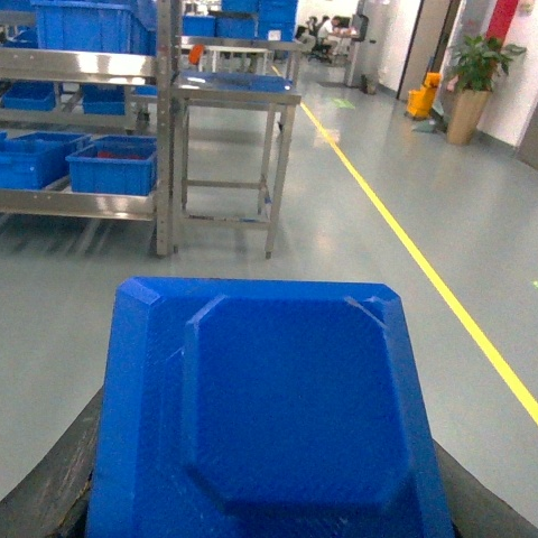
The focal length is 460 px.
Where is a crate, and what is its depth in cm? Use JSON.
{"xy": [117, 165], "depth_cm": 191.2}
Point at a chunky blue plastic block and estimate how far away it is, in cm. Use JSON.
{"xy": [263, 406], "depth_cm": 6.4}
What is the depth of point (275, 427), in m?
0.063
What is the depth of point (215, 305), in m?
0.065
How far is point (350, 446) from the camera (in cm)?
6.2
